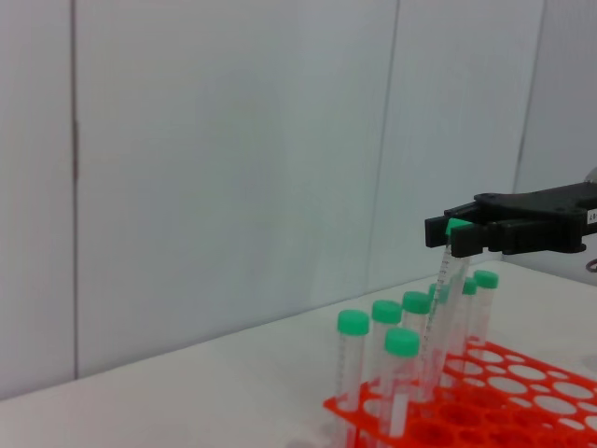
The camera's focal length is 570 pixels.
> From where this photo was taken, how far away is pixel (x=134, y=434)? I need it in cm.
Its depth is about 41.8 centimetres.
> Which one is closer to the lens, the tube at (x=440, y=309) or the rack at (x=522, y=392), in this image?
The tube.
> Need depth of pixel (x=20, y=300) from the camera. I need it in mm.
Approximately 445 millimetres.
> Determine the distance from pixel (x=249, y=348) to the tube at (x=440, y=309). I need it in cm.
23.5 centimetres or so.
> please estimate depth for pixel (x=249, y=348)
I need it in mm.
It's 572 millimetres away.
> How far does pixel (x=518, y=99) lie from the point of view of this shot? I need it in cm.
90.7 centimetres from the camera.
